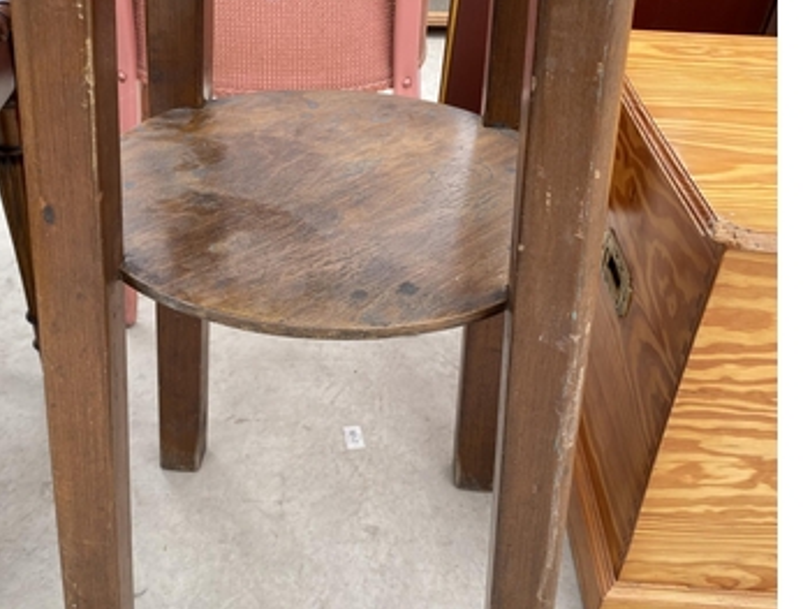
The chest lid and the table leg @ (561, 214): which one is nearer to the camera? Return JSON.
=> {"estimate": "table leg"}
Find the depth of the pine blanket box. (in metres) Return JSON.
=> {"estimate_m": 1.29}
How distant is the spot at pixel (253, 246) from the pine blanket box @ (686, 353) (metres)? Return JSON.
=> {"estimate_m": 0.38}
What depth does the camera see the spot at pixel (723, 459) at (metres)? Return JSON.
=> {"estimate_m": 1.34}
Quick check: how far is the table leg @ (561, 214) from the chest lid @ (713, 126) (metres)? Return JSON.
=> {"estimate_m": 0.40}
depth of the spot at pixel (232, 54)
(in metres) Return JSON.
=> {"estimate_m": 1.72}
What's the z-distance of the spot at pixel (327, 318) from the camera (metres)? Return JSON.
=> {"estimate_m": 1.11}
